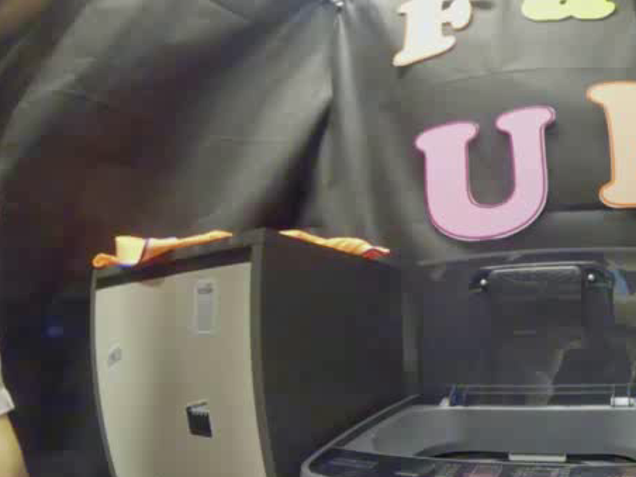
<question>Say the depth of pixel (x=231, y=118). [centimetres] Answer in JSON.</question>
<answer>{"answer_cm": 106.9}</answer>
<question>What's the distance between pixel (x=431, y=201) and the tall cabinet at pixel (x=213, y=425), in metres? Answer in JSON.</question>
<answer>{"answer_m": 0.663}</answer>
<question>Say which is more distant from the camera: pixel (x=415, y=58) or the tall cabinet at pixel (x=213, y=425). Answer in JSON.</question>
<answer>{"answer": "pixel (x=415, y=58)"}</answer>
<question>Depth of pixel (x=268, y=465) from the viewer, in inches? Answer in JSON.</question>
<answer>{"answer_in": 16.2}</answer>
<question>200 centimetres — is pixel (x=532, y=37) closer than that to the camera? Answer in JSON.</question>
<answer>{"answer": true}</answer>
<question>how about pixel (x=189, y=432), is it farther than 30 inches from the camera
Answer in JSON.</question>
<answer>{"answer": false}</answer>
